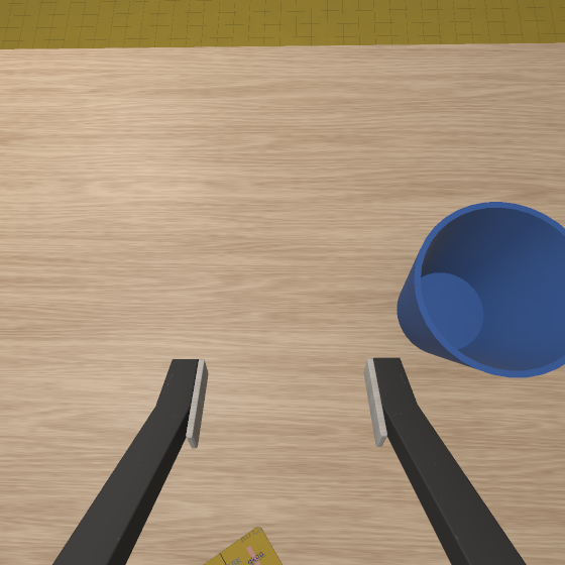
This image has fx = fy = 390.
Which is closest to the camera between the cup at pixel (x=489, y=291) and pixel (x=134, y=41)?
Answer: cup at pixel (x=489, y=291)
In this picture, how far from the camera is pixel (x=195, y=461) in cm? Round it.
Answer: 24
Pixel (x=232, y=417) is how far from the camera in cm? Round it.
Answer: 25
distance camera pixel (x=92, y=387)
In cm, please. Round it.
Answer: 25
Depth to pixel (x=215, y=434), please. In cm, please. Round it.
Answer: 24
Give the 3D distance separating the cup at pixel (x=489, y=291) and pixel (x=232, y=417). In cm, please. Round it.
Answer: 18
